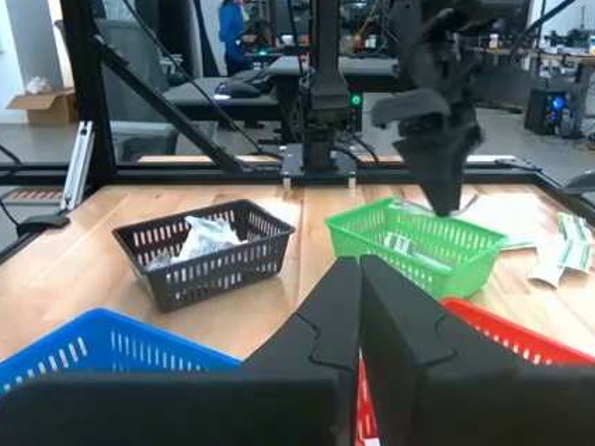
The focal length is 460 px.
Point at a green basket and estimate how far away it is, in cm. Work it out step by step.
Pixel: (463, 244)
Endpoints: (328, 218), (489, 273)
Apparent span = sqrt((489 - 328)**2 + (273 - 218)**2) = 170 px
Actual span ~ 16.9 cm
Distance = focal length * actual span / apparent span = 460 * 16.9 / 170 = 45.7 cm
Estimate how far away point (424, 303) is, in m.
0.078
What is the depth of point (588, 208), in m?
0.634
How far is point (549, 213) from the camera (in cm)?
65.3
